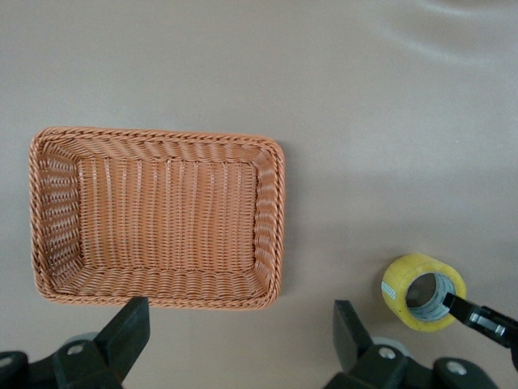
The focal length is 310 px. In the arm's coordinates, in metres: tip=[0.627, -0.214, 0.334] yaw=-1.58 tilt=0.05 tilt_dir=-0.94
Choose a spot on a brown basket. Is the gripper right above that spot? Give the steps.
Brown basket: pixel (170, 218)
Going straight down, the gripper lands at: (247, 225)
Offset right in the picture ~ -0.119 m
Offset up in the picture ~ 0.015 m
Picture right, in the arm's axes = (cos(yaw), sin(yaw)) = (cos(-1.58), sin(-1.58)) = (-0.009, -1.000)
Picture up, in the arm's axes = (-sin(yaw), cos(yaw)) = (1.000, -0.009)
Move = offset right * picture right + offset up * picture up = -0.119 * (-0.009, -1.000) + 0.015 * (1.000, -0.009) = (0.016, 0.119) m
Goal = tip + move = (0.627, -0.214) + (0.016, 0.119) = (0.643, -0.095) m
Distance to move = sqrt(0.016**2 + 0.119**2) = 0.120 m
Lined up (within 0.02 m)? 0.120 >= 0.02, so no
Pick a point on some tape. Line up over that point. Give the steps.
Tape: pixel (429, 318)
Going straight down, the gripper lands at: (247, 225)
Offset right in the picture ~ 0.281 m
Offset up in the picture ~ -0.150 m
Picture right, in the arm's axes = (cos(yaw), sin(yaw)) = (cos(-1.58), sin(-1.58)) = (-0.009, -1.000)
Picture up, in the arm's axes = (-sin(yaw), cos(yaw)) = (1.000, -0.009)
Move = offset right * picture right + offset up * picture up = 0.281 * (-0.009, -1.000) + (-0.150) * (1.000, -0.009) = (-0.153, -0.280) m
Goal = tip + move = (0.627, -0.214) + (-0.153, -0.280) = (0.474, -0.494) m
Distance to move = sqrt((-0.153)**2 + (-0.280)**2) = 0.319 m
Lined up before the move (within 0.02 m)? 0.319 >= 0.02, so no
